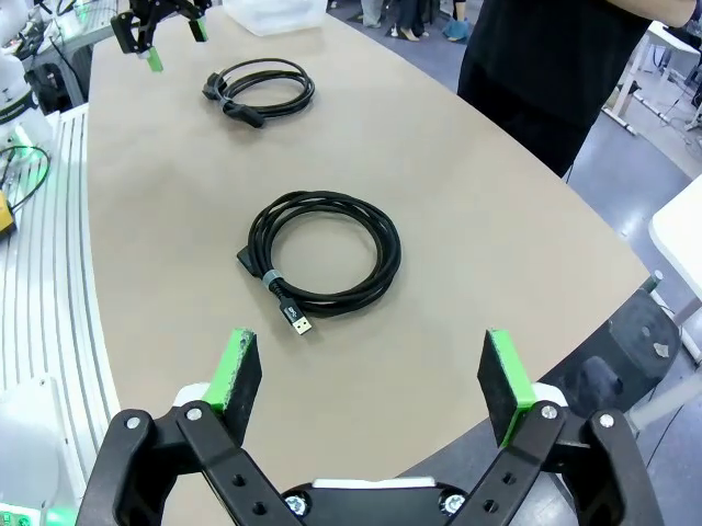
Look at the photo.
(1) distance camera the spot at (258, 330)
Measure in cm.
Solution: 34.5
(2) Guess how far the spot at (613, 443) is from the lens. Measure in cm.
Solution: 7.7
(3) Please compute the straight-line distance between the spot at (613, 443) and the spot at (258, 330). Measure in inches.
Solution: 12.1
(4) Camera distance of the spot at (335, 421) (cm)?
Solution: 30.3
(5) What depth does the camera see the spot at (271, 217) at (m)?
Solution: 0.404
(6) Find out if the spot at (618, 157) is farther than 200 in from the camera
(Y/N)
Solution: N
